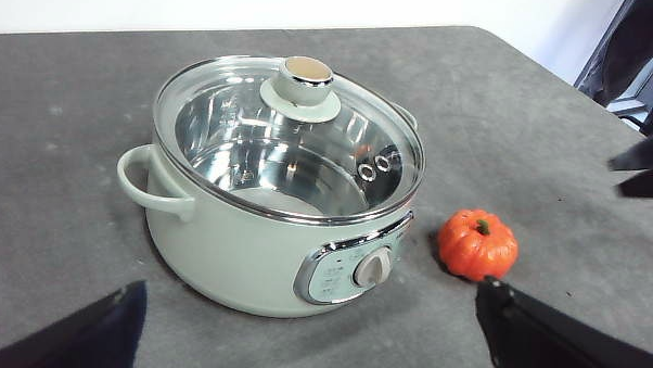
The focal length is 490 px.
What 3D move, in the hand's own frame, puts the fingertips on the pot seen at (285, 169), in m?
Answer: The hand-frame displacement from the fingertips to the pot seen at (285, 169) is 0.031 meters to the left, 0.094 meters down and 0.409 meters forward.
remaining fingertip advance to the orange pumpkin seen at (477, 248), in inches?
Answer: Approximately 13.4 inches.
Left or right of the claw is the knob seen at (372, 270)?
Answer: Right, that's it.
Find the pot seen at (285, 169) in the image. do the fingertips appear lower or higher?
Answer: The fingertips are lower in the image.
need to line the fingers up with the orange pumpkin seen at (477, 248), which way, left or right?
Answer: I'd say right.
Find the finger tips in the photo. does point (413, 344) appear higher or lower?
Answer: Point (413, 344) is lower in the photo.
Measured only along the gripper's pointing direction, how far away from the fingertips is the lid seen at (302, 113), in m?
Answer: 0.283 meters.
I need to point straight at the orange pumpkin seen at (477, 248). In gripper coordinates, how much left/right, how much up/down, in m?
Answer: Shift 0.169 meters to the right and 0.157 meters down.
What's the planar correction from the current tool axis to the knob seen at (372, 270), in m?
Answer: The alignment correction needed for the knob seen at (372, 270) in the gripper frame is 0.048 meters to the right and 0.124 meters down.
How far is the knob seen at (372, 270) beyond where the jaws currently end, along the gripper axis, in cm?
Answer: Approx. 23.5 centimeters.
